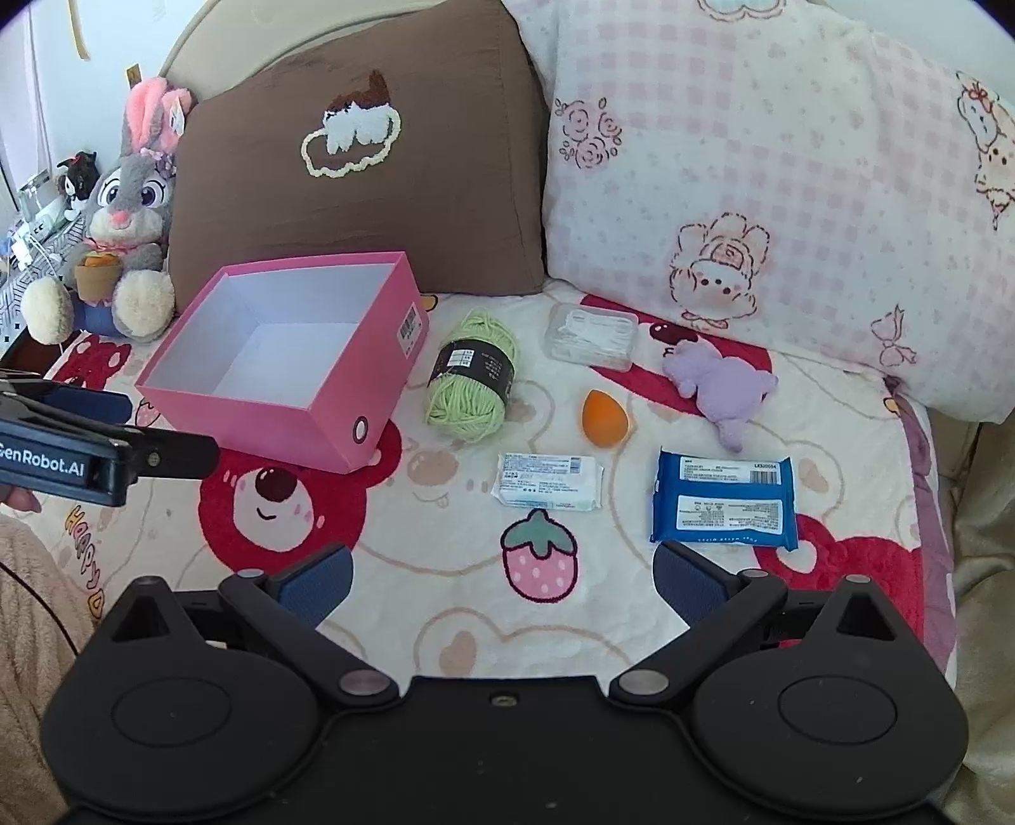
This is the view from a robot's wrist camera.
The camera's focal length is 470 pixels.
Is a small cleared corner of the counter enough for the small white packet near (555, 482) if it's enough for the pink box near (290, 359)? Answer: yes
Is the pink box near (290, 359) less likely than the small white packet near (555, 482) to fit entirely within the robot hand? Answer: yes
